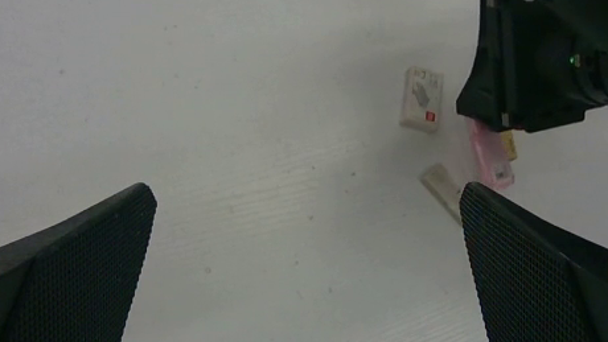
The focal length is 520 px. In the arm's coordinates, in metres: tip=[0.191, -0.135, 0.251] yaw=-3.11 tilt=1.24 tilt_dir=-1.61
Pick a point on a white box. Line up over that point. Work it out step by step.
White box: pixel (422, 98)
Spot straight below the gripper: (245, 294)
Offset right in the image: about 0.138 m
Offset up in the image: about 0.162 m
Image right, in the arm's axes = (cos(yaw), sin(yaw)) = (cos(-3.11), sin(-3.11)) = (-1.000, -0.032)
Image up, in the arm's axes = (-sin(yaw), cos(yaw)) = (0.032, -1.000)
Move = offset right * image right + offset up * image up = 0.138 * (-1.000, -0.032) + 0.162 * (0.032, -1.000) = (-0.133, -0.166) m
Goal = tip + move = (0.191, -0.135) + (-0.133, -0.166) = (0.058, -0.301) m
Distance to move = sqrt((-0.133)^2 + (-0.166)^2) = 0.213 m
Lined up before moving (within 0.02 m)? 0.213 >= 0.02, so no
